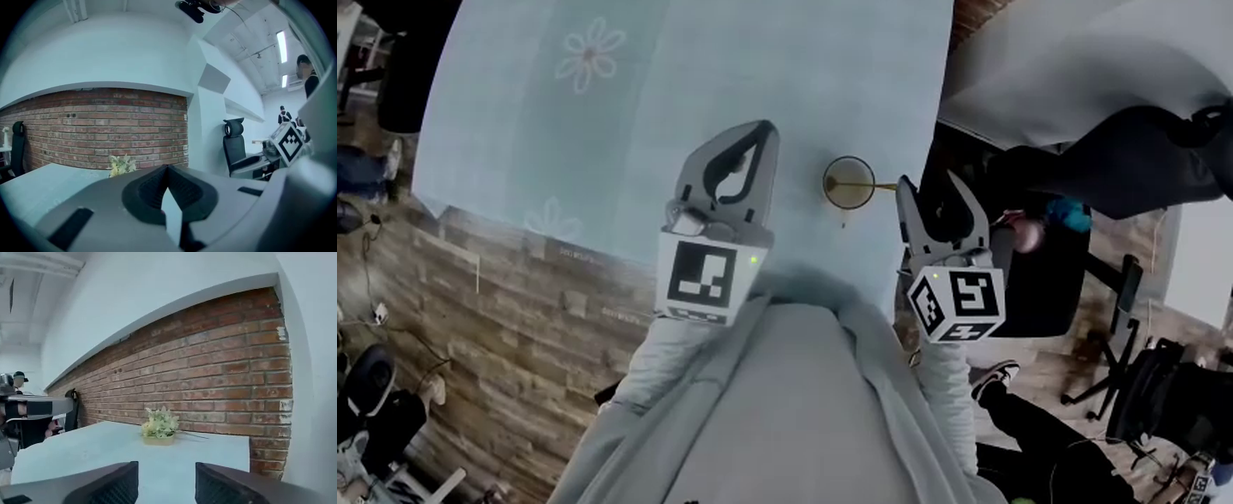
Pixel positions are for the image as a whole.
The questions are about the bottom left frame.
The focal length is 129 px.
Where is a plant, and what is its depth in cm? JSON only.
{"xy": [160, 423], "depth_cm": 60.3}
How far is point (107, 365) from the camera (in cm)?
108.9
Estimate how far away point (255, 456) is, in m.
0.524
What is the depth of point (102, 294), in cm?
83.2
